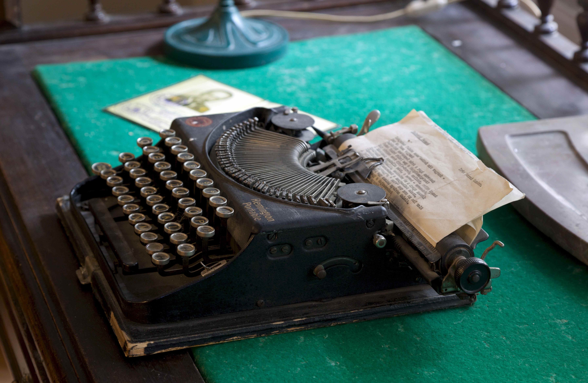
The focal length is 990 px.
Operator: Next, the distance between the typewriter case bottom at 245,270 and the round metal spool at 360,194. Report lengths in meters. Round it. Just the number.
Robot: 0.11
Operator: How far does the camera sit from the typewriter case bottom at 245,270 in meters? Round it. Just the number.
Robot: 0.73
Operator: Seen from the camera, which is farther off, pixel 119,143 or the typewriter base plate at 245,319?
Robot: pixel 119,143
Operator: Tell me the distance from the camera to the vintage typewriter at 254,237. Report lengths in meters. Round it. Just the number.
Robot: 0.71
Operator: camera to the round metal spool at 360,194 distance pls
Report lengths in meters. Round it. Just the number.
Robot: 0.75
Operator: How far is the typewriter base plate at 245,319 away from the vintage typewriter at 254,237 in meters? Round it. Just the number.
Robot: 0.07
